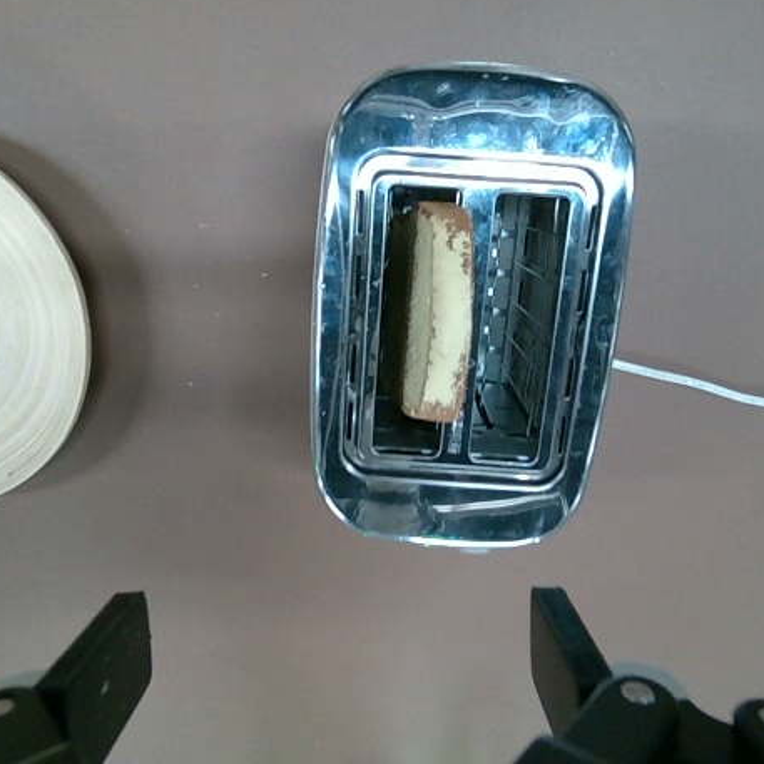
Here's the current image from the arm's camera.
How far apart sideways are the gripper tips and the toaster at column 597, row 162, and in what direction, in centimeters?
11.4 cm to the right, more or less.

gripper to the toast: go left or go right?
Right, as far as I can tell.

Is it an upward or downward move in the gripper's image to point at the toaster?
The answer is up.

Tell me the up/down offset of the toast relative to the end effector's line of sight in the wrist image. Report lengths in centimeters.
It's 6.9 cm up.

